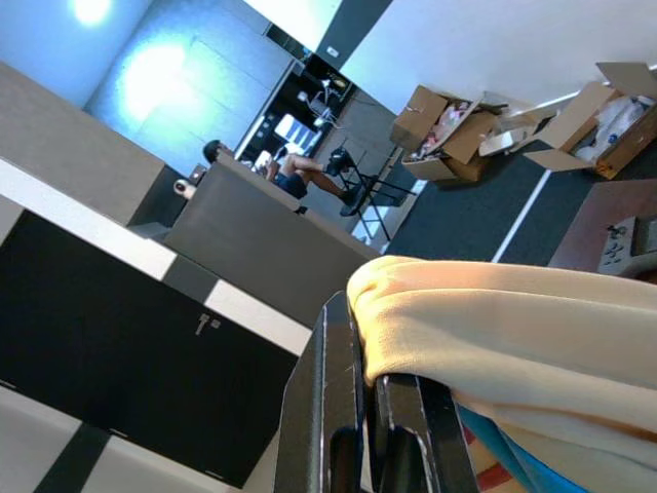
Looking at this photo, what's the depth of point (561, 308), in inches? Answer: Close to 3.2 in.
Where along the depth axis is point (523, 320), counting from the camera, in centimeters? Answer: Estimated at 8.1 cm.
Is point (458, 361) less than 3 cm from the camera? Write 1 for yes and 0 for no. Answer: 0
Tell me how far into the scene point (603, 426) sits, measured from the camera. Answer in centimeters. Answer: Roughly 7.8 cm.
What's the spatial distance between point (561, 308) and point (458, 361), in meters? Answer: It comes to 0.026 m.
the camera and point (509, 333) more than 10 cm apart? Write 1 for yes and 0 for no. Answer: 0
